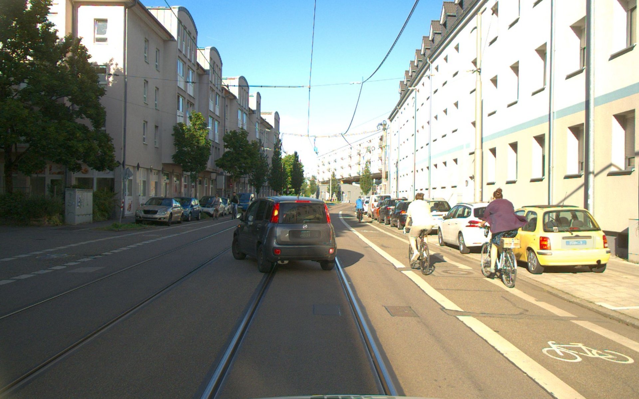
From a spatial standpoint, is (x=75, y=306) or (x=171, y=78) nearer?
(x=75, y=306)

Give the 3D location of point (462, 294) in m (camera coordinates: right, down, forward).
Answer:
(2.33, 1.59, 9.09)

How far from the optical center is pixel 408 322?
6.87 meters

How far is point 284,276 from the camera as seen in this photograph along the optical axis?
10.4 metres

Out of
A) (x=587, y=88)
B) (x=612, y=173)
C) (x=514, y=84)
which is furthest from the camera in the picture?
(x=514, y=84)

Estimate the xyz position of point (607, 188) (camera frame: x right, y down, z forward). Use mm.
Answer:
(7831, -214, 14873)

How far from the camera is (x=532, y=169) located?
19.9 meters

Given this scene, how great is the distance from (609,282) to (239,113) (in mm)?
58361

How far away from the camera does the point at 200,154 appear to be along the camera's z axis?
39.5m

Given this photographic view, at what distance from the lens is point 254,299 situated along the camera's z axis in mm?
8179

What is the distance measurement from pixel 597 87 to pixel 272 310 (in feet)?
41.3

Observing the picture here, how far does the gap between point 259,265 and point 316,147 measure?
3761 cm

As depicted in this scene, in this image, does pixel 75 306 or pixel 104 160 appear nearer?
pixel 75 306

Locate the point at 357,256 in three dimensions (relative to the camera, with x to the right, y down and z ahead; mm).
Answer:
(883, 1543, 14487)

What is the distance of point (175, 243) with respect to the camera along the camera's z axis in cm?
1720

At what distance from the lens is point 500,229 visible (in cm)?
1000

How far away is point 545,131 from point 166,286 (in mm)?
14720

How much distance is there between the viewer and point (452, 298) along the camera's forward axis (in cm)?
871

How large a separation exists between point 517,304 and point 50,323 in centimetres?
663

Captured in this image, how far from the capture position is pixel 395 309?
765 centimetres

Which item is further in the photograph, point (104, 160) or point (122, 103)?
point (122, 103)

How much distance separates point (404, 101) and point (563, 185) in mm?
35764

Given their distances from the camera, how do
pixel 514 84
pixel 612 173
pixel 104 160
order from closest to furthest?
pixel 612 173, pixel 514 84, pixel 104 160
